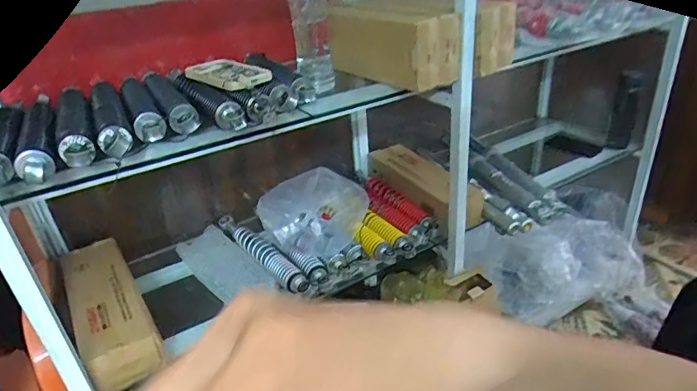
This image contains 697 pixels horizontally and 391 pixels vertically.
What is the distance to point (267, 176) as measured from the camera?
1.173 m

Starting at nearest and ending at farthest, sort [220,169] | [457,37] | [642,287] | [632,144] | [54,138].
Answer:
1. [54,138]
2. [457,37]
3. [220,169]
4. [632,144]
5. [642,287]

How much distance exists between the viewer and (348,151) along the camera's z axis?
3.764ft

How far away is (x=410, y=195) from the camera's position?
42.36 inches

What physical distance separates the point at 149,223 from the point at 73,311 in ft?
1.033

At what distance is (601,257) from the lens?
4.344ft

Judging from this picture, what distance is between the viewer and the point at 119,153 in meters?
0.594

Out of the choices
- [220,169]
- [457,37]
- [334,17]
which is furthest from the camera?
[220,169]

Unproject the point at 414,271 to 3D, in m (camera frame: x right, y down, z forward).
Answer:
(0.200, 0.230, 1.393)

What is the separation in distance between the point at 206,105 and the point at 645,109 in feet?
3.960

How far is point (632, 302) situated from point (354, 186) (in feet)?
3.184

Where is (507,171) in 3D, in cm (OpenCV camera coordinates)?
(39.4, -6.0, 114.6)

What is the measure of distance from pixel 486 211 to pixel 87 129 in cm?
78.6

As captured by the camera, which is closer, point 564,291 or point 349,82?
point 349,82

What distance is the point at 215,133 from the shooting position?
2.169 ft

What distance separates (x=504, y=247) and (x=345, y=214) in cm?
52.5

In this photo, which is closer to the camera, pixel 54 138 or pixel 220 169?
pixel 54 138

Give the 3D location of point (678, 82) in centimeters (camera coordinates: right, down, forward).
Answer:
(72.6, -25.0, 101.8)

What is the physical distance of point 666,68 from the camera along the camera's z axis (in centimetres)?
93.1

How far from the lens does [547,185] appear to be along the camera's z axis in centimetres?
119.0

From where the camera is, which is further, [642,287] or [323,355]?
[642,287]

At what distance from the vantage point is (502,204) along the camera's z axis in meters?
1.054

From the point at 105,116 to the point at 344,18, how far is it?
0.505m
